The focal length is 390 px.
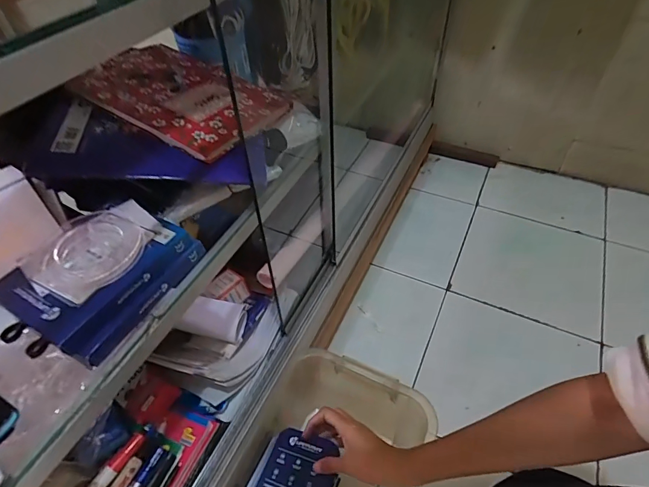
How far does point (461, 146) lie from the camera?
3.821 ft

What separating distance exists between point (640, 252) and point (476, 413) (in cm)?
60.9

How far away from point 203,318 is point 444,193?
767mm

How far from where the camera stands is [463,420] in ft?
2.21

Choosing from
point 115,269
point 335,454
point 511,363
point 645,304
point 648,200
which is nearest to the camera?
point 115,269

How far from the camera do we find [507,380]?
2.385 feet

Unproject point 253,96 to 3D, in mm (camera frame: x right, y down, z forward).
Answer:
(-83, -172, 458)

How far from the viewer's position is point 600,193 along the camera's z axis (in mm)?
1095

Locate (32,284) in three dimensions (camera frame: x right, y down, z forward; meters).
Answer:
(-0.241, 0.034, 0.322)

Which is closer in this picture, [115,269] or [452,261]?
[115,269]

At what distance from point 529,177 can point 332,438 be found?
957 millimetres

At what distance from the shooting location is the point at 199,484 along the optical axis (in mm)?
467

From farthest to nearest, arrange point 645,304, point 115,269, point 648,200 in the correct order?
point 648,200, point 645,304, point 115,269

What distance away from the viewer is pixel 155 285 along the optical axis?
13.46 inches

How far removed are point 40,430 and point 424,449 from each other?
0.40 meters

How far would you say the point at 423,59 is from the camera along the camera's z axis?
3.107 feet

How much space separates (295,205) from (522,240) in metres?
0.58

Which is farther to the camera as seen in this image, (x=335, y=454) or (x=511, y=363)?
(x=511, y=363)

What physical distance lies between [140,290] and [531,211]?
3.248 feet

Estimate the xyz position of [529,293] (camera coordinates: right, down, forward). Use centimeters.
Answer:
(45.4, 11.1, 86.3)

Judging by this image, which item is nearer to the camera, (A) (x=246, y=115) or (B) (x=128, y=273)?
(B) (x=128, y=273)

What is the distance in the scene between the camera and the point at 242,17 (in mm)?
484

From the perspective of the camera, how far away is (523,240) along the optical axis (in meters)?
0.98
